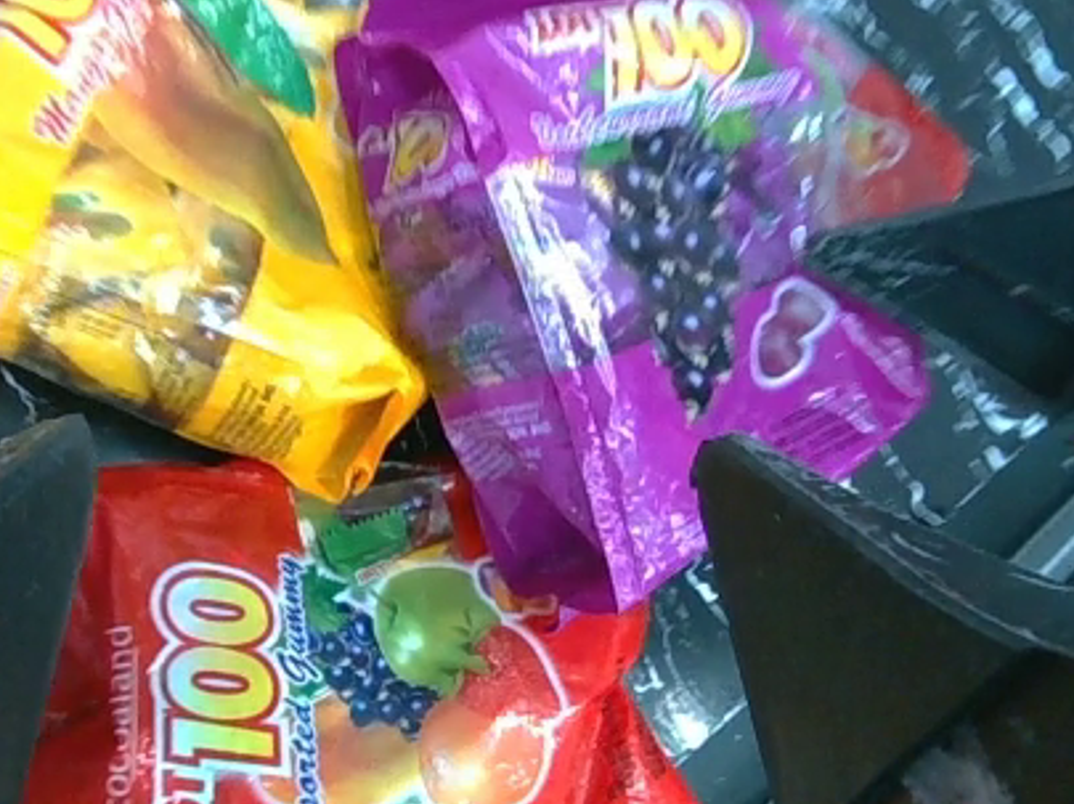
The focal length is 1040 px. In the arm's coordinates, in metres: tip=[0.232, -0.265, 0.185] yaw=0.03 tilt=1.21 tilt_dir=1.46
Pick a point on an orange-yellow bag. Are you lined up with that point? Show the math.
Orange-yellow bag: at (88, 181)
Where the gripper would land if lowered straight down: (226, 547)
Gap right in the image ≈ -0.045 m
Gap up in the image ≈ 0.078 m
Image right, in the arm's axes = (cos(yaw), sin(yaw)) = (cos(0.03), sin(0.03)) = (1.000, 0.030)
Image up, in the arm's axes = (-sin(yaw), cos(yaw)) = (-0.030, 1.000)
Move = gap right × image right + gap up × image up = -0.045 × (1.000, 0.030) + 0.078 × (-0.030, 1.000) = (-0.047, 0.077) m
New position = tip + move = (0.232, -0.265) + (-0.047, 0.077) = (0.185, -0.188) m
Length of the move = √((-0.047)² + 0.077²) = 0.090 m
Lined up (within 0.02 m)? 0.090 ≥ 0.02, so no
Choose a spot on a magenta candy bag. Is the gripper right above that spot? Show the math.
Magenta candy bag: at (597, 128)
Where the gripper would land if lowered straight down: (226, 547)
Gap right in the image ≈ 0.078 m
Gap up in the image ≈ 0.105 m
Image right, in the arm's axes = (cos(yaw), sin(yaw)) = (cos(0.03), sin(0.03)) = (1.000, 0.030)
Image up, in the arm's axes = (-sin(yaw), cos(yaw)) = (-0.030, 1.000)
Move = gap right × image right + gap up × image up = 0.078 × (1.000, 0.030) + 0.105 × (-0.030, 1.000) = (0.075, 0.107) m
New position = tip + move = (0.232, -0.265) + (0.075, 0.107) = (0.307, -0.158) m
Length of the move = √(0.075² + 0.107²) = 0.131 m
Lined up (within 0.02 m)? 0.131 ≥ 0.02, so no
